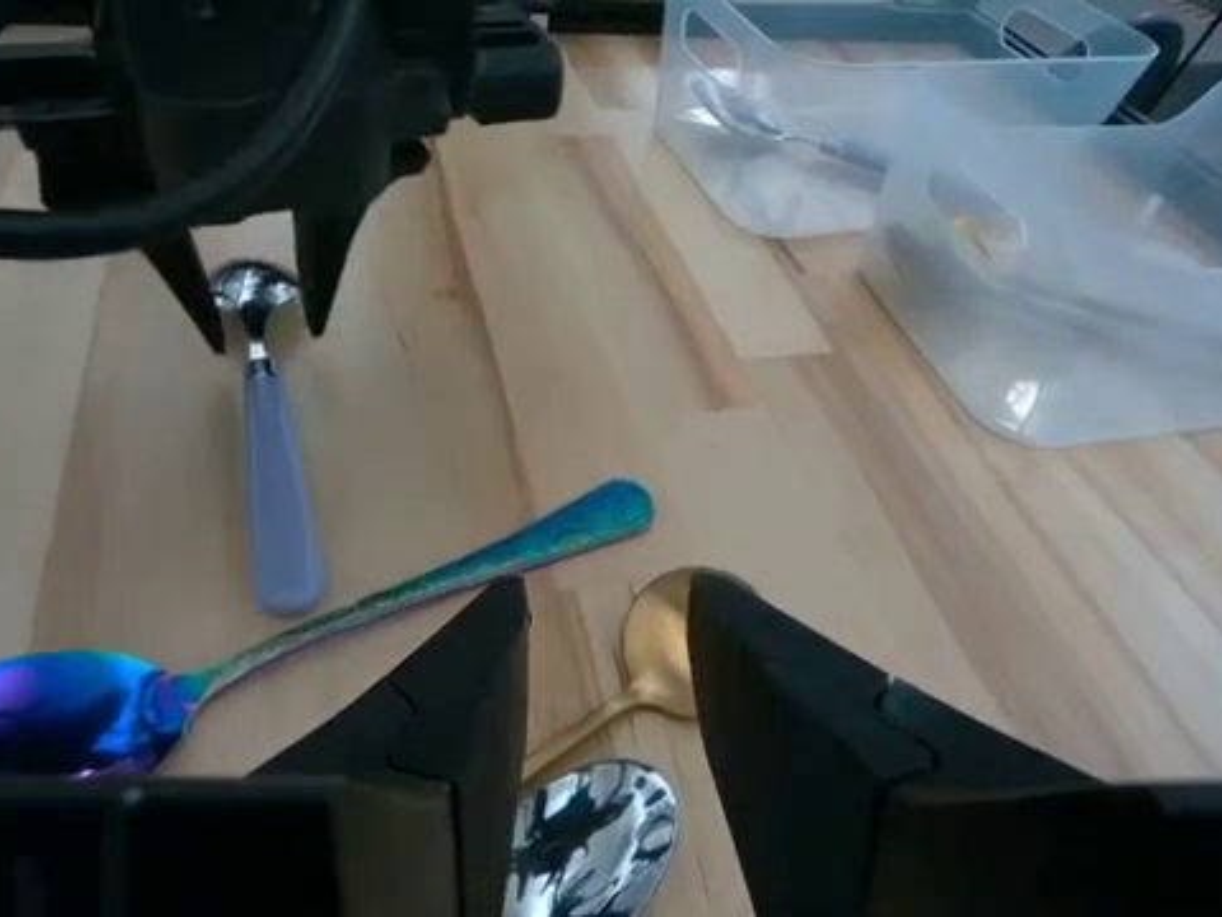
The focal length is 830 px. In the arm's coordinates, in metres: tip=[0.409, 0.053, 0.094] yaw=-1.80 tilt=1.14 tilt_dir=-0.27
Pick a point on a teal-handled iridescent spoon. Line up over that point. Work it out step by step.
Teal-handled iridescent spoon: at (220, 676)
Going straight down, the gripper lands at: (552, 861)
Error right in the picture ≈ -0.083 m
Error up in the picture ≈ 0.043 m
Picture right, in the arm's axes = (cos(yaw), sin(yaw)) = (cos(-1.80), sin(-1.80)) = (-0.227, -0.974)
Picture up, in the arm's axes = (-sin(yaw), cos(yaw)) = (0.974, -0.227)
Move = error right · picture right + error up · picture up = -0.083 · (-0.227, -0.974) + 0.043 · (0.974, -0.227) = (0.061, 0.071) m
Target = tip + move = (0.409, 0.053) + (0.061, 0.071) = (0.470, 0.124) m
Length of the move = √(0.061² + 0.071²) = 0.094 m
Lined up already (within 0.02 m)? 0.094 ≥ 0.02, so no
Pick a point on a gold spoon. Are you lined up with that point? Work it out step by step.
Gold spoon: at (635, 668)
Going straight down, the gripper lands at: (552, 861)
Error right in the picture ≈ 0.023 m
Error up in the picture ≈ 0.053 m
Picture right, in the arm's axes = (cos(yaw), sin(yaw)) = (cos(-1.80), sin(-1.80)) = (-0.227, -0.974)
Picture up, in the arm's axes = (-sin(yaw), cos(yaw)) = (0.974, -0.227)
Move = error right · picture right + error up · picture up = 0.023 · (-0.227, -0.974) + 0.053 · (0.974, -0.227) = (0.046, -0.034) m
Target = tip + move = (0.409, 0.053) + (0.046, -0.034) = (0.455, 0.019) m
Length of the move = √(0.046² + (-0.034)²) = 0.057 m
Lined up (within 0.02 m)? 0.057 ≥ 0.02, so no
